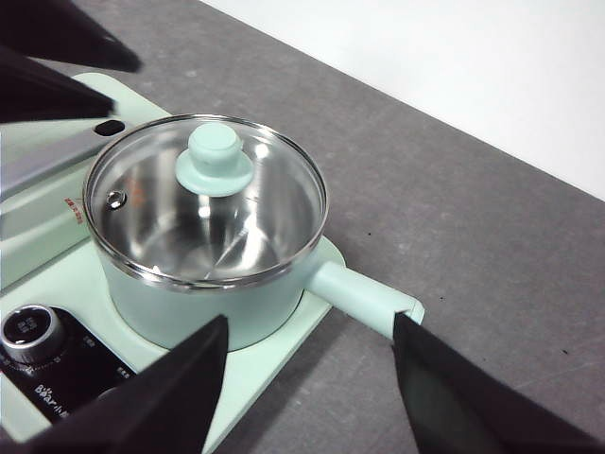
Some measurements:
gripper translation to the knob seen at (32, 333): 17.5 cm left, 8.9 cm down, 12.3 cm forward.
the pot seen at (230, 188) depth along approach from the gripper tips: 15.2 cm.
the lid seen at (200, 200) depth along approach from the gripper tips: 16.4 cm.
lateral gap from the jaws to the pot seen at (230, 188): 5.1 cm left.
sideways offset of the lid seen at (200, 200) from fingertips: 7.3 cm left.
